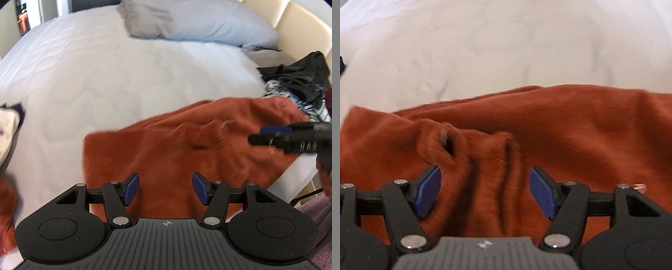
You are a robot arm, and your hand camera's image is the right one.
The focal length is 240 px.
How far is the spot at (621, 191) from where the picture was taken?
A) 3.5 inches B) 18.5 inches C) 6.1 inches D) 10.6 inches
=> A) 3.5 inches
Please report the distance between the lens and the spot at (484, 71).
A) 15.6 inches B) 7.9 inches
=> A) 15.6 inches
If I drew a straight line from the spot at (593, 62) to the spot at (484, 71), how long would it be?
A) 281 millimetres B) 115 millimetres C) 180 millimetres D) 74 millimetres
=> C) 180 millimetres
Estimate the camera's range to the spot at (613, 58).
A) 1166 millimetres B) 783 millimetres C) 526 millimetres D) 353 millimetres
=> D) 353 millimetres
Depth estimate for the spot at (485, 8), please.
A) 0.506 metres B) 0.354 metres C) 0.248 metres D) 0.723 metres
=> A) 0.506 metres
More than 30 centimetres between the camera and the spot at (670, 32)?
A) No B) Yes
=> B) Yes
